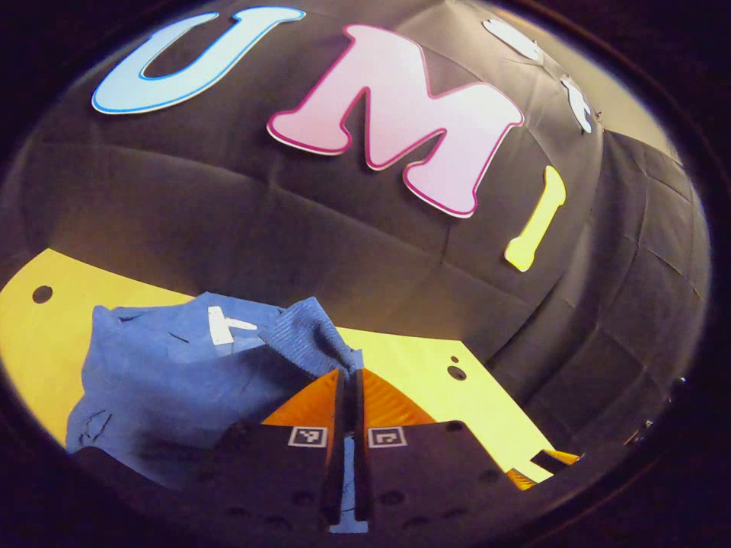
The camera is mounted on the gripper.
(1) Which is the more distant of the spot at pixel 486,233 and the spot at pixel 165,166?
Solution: spot at pixel 486,233
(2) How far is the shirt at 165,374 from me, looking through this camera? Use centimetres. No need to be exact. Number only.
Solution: 20
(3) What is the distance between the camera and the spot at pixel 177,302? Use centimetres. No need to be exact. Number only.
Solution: 32
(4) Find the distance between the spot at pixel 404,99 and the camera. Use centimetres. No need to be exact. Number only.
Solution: 23
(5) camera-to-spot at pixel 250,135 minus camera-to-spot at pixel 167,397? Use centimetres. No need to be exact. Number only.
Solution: 6
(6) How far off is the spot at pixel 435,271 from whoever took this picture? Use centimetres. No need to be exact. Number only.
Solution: 44
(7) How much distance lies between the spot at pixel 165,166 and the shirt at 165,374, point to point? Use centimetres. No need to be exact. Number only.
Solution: 30
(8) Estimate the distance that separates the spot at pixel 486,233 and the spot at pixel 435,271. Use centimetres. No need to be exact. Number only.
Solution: 13
